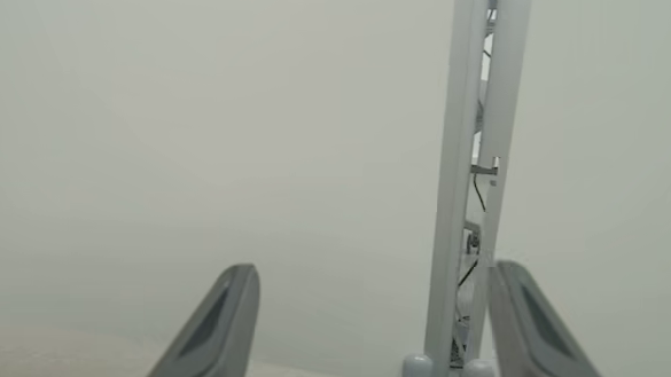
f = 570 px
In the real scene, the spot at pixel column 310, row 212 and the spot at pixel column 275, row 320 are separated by 15.6 centimeters, point to point.
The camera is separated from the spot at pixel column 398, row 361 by 70.4 centimeters.
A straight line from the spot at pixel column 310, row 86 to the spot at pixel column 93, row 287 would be 42.3 centimeters long.
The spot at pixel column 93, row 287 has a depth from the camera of 79.7 centimeters.
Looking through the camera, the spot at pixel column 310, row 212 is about 68.7 centimeters away.
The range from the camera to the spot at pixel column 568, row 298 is 63.1 centimeters.
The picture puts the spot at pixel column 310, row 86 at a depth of 65.2 centimeters.
